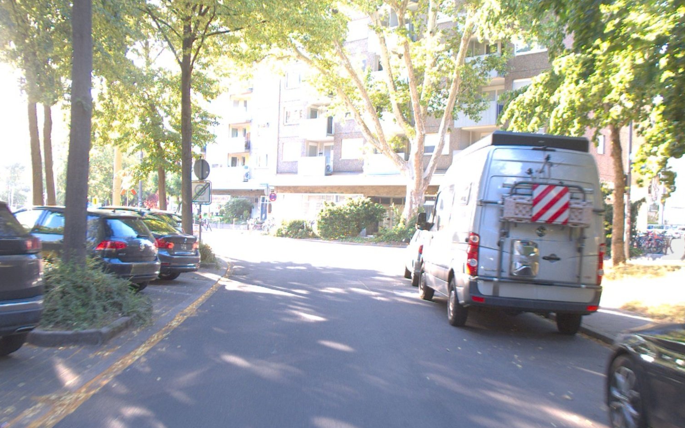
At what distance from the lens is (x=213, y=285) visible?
16093 millimetres

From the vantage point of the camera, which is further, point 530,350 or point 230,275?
point 230,275

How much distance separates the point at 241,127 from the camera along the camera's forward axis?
2941 inches

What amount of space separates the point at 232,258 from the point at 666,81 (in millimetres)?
17617

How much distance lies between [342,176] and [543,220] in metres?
42.4

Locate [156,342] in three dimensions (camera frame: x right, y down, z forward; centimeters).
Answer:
(-228, 150, 895)

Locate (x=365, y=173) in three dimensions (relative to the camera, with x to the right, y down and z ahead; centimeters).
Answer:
(163, -269, 5153)

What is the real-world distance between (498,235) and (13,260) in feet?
20.6

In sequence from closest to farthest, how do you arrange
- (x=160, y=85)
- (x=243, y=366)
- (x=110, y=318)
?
(x=243, y=366), (x=110, y=318), (x=160, y=85)

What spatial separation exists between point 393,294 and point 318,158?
40.3 m

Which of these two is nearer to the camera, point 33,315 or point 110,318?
point 33,315

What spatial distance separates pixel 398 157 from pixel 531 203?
39.6 m

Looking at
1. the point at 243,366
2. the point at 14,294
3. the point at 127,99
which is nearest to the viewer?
the point at 14,294

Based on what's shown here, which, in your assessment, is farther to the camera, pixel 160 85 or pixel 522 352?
pixel 160 85

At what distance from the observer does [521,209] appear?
9942mm

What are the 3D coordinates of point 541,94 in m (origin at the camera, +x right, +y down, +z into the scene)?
(5.11, -2.92, 18.93)

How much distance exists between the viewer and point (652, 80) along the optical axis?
778 cm

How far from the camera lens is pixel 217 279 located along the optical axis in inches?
679

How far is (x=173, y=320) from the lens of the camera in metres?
10.7

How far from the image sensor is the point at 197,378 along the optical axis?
696 cm

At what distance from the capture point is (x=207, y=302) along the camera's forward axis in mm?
13000

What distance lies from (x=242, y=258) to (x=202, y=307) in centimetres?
1302

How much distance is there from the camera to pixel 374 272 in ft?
69.0
